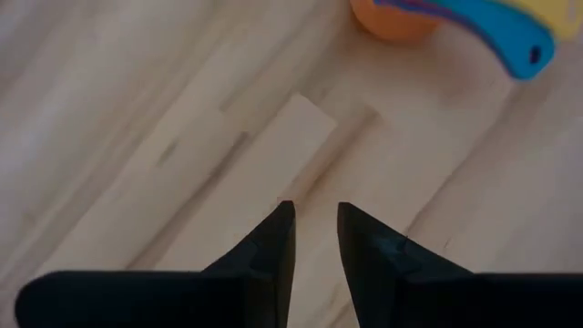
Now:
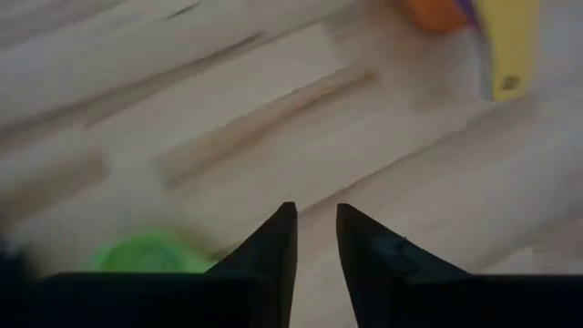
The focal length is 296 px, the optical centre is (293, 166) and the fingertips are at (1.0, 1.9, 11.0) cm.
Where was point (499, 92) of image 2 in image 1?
[528, 69]
